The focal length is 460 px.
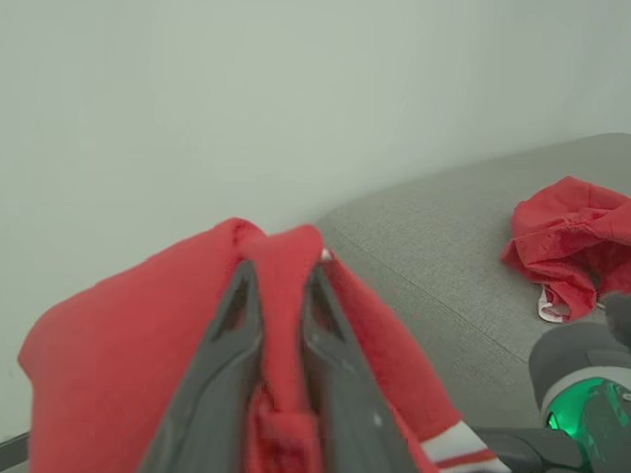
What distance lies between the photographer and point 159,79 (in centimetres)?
47.8

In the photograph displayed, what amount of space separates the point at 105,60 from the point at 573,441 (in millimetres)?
474

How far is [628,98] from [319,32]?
1.12 m

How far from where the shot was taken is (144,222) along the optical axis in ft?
1.79

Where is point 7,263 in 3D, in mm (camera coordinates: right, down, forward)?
(-334, 30, 459)

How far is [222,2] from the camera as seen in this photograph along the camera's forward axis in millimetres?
484

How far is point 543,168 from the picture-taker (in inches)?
33.93

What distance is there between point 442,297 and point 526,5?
595mm

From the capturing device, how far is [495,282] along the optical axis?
521 mm

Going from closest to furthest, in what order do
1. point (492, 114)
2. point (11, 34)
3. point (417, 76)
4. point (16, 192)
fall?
point (11, 34) → point (16, 192) → point (417, 76) → point (492, 114)

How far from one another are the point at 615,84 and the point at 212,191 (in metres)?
1.13

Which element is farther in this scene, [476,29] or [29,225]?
[476,29]

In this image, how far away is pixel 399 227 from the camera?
0.60 m

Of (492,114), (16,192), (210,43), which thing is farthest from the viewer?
(492,114)

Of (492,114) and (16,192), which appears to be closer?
(16,192)

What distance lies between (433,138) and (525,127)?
0.31 meters

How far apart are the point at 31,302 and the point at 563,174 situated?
86.6 centimetres

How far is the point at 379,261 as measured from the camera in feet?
1.85

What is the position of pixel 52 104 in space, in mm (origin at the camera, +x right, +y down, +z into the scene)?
(-255, -129, 421)

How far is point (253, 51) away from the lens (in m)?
0.54

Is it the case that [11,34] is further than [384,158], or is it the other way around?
[384,158]

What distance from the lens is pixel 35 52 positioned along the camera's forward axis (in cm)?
39.3

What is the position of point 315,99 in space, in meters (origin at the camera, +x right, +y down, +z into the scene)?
(0.000, -0.186, 0.627)
